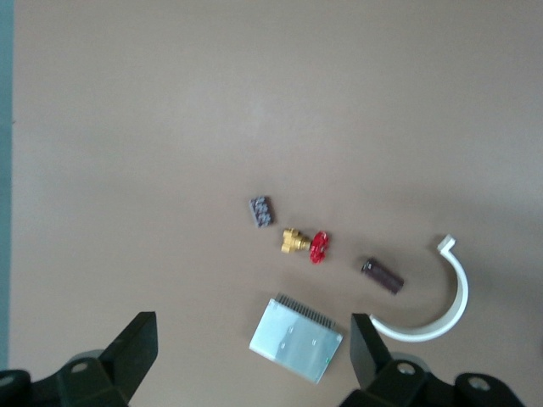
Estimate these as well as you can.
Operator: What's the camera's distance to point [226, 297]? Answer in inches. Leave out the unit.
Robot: 23.6
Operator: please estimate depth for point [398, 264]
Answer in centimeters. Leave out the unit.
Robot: 52.1
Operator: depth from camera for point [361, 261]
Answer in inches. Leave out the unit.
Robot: 21.0
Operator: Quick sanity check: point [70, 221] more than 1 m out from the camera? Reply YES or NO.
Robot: NO
